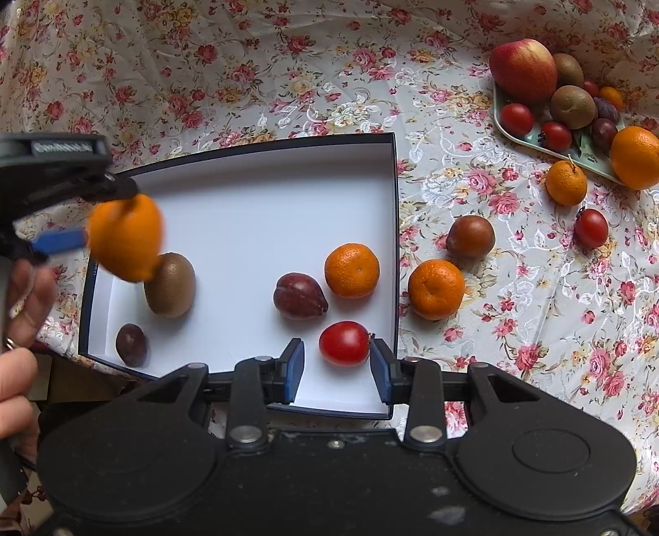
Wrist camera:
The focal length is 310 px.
Input: Camera distance of the spot at pixel <393, 26>?
A. 14.9 cm
B. 27.5 cm
Output: B. 27.5 cm
Input: What's the camera-distance offset of the spot at pixel <206, 141> beyond the spot at pixel <313, 418>?
A. 3.1 cm
B. 9.9 cm
C. 5.5 cm
Output: B. 9.9 cm
Input: Estimate, in the real 3D scene, the distance from the spot at pixel <206, 141> to the spot at pixel <313, 418>.
A. 32.5 cm
B. 17.6 cm
Output: A. 32.5 cm
Input: Is the spot at pixel <276, 182> located more distant from the camera compared to the spot at pixel <575, 384>?
A. Yes
B. No
Output: A. Yes
Input: Depth estimate for the spot at pixel <379, 231>, please.
A. 25.2 cm
B. 16.4 cm
Output: A. 25.2 cm
Input: Between the spot at pixel <575, 384> and the spot at pixel <537, 262>, how far is it?
A. 11.3 cm
B. 29.6 cm
C. 18.3 cm
D. 47.9 cm
Output: A. 11.3 cm
